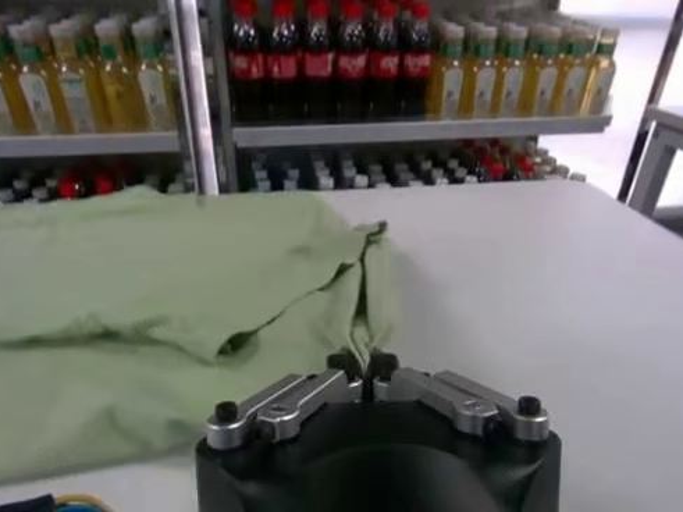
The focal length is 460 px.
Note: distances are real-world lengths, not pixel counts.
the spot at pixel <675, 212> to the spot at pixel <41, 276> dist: 245.8 cm
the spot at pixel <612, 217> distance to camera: 46.3 cm
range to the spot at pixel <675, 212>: 206.0 cm
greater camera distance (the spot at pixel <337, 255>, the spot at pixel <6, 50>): the spot at pixel <6, 50>
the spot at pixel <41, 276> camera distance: 35.6 cm
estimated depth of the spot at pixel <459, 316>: 32.3 cm
